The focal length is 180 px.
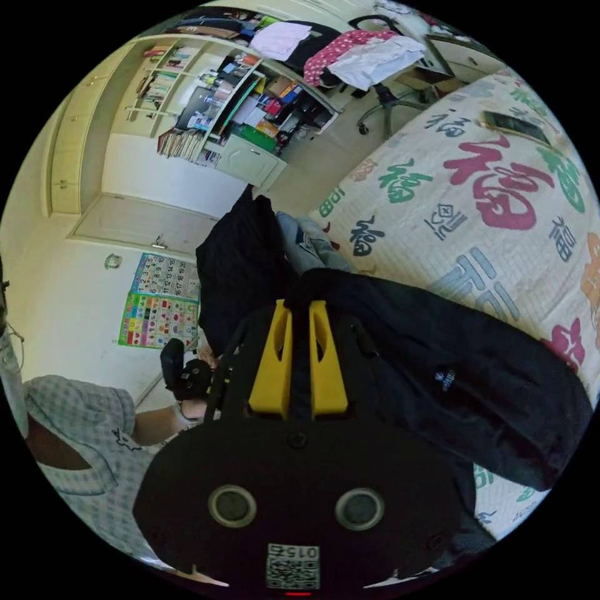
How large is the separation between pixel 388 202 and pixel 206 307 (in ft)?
1.25

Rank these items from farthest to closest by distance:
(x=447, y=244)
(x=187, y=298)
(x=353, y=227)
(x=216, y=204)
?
(x=216, y=204)
(x=187, y=298)
(x=353, y=227)
(x=447, y=244)

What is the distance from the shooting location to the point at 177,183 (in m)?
1.42

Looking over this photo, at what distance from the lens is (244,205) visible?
29.5 cm

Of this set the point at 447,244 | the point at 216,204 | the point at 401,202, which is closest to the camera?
the point at 447,244

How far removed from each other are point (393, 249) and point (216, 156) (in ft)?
5.59

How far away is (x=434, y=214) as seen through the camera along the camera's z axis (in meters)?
0.20

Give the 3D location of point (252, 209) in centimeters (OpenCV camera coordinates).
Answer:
(-9.0, -17.2, 28.5)

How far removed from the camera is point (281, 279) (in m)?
0.25

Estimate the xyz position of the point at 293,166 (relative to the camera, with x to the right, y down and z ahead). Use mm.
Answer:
(-79, -1213, 1280)

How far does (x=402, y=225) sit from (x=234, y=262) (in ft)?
0.92

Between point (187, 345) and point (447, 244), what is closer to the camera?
point (447, 244)

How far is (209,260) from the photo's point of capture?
32.2 cm

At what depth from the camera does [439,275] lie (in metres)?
0.20

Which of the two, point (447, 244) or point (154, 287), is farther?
point (154, 287)

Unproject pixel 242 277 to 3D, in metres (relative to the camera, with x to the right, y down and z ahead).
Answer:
(-0.090, -0.041, 0.255)

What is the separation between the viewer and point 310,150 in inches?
44.87

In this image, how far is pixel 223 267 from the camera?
0.932 ft

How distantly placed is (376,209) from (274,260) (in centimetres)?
21.1

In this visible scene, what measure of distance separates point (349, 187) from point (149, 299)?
158.5cm

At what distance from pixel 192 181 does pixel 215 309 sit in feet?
6.98

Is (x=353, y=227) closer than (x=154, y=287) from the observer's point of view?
Yes

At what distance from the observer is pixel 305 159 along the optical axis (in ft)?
3.84
